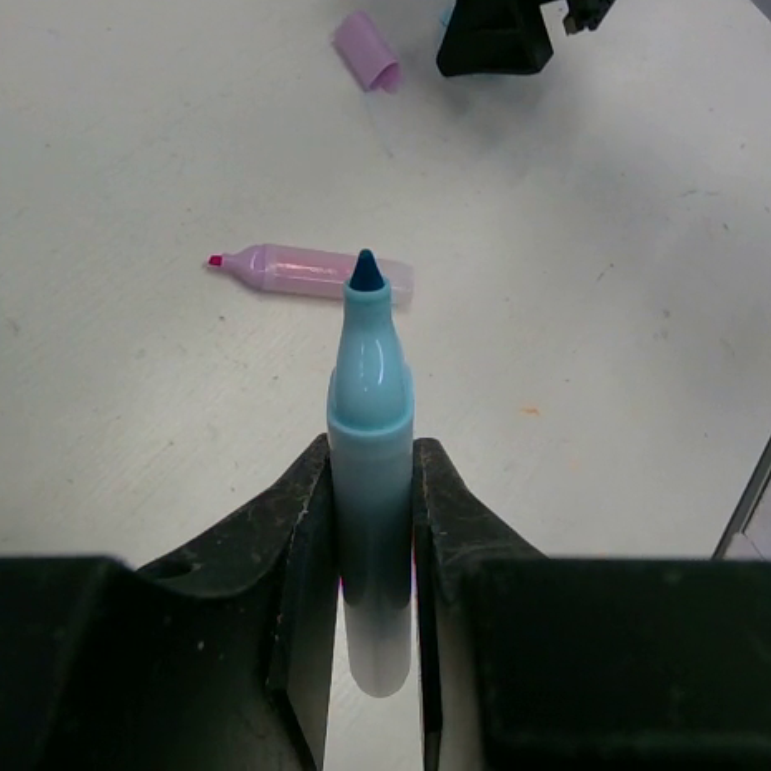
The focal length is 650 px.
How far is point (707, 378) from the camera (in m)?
0.42
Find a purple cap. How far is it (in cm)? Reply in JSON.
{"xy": [362, 48], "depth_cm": 37.2}
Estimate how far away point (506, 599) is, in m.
0.03
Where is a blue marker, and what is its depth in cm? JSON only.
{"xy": [370, 390], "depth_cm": 9.9}
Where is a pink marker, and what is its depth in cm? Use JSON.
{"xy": [277, 269], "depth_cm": 31.8}
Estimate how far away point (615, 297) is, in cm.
40.8
